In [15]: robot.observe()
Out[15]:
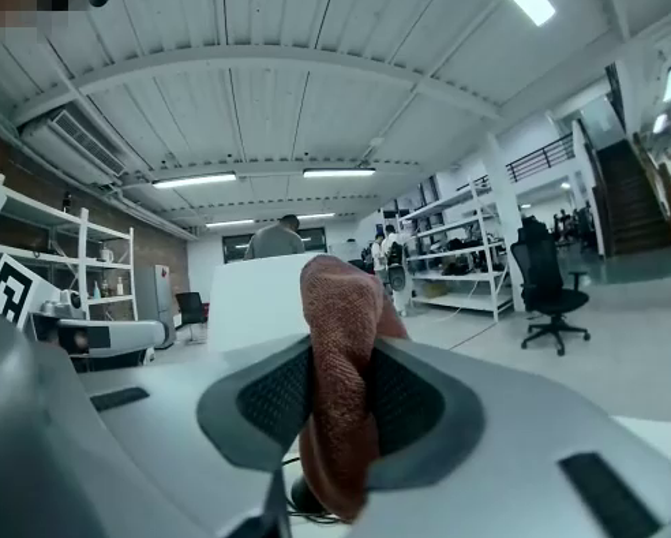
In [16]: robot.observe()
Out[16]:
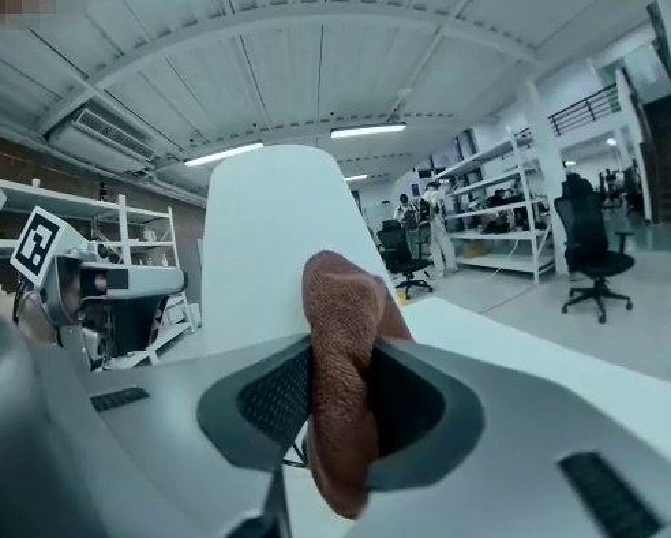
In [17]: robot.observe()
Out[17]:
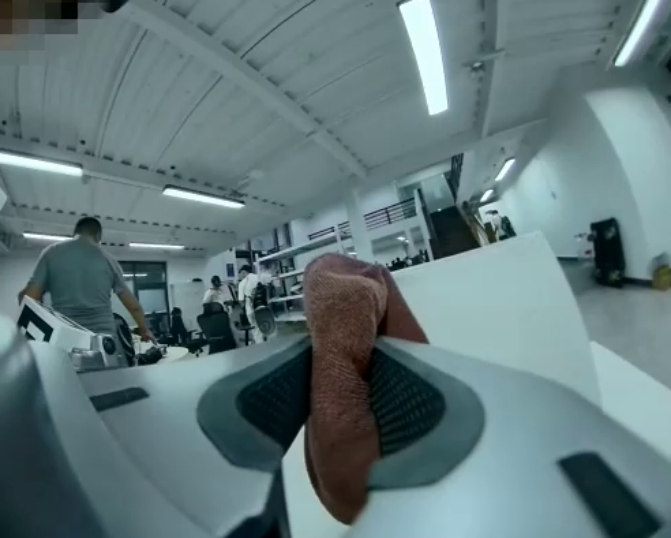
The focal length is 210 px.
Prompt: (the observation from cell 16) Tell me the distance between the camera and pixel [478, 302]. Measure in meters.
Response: Roughly 2.09 m.

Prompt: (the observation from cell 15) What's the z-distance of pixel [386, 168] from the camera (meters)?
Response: Roughly 3.49 m.

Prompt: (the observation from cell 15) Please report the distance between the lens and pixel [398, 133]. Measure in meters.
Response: Roughly 2.53 m.

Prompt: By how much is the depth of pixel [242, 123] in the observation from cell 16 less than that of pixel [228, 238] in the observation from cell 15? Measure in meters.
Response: 2.65 m.

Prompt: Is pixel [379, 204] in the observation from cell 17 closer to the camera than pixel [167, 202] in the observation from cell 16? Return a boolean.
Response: False

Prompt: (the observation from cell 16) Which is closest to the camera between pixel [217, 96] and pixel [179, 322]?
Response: Pixel [217, 96].

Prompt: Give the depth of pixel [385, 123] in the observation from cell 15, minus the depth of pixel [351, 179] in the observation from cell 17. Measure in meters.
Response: -1.06 m.

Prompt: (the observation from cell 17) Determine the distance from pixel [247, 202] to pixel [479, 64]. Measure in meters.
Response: Roughly 3.72 m.

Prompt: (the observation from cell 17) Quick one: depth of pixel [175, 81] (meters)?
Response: Roughly 1.02 m.

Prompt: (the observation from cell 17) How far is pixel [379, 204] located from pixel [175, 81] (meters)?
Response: Roughly 4.99 m.

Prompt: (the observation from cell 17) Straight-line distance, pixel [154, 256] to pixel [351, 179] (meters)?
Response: Roughly 4.63 m.

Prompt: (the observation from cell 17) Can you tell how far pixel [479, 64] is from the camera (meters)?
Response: Roughly 0.97 m.

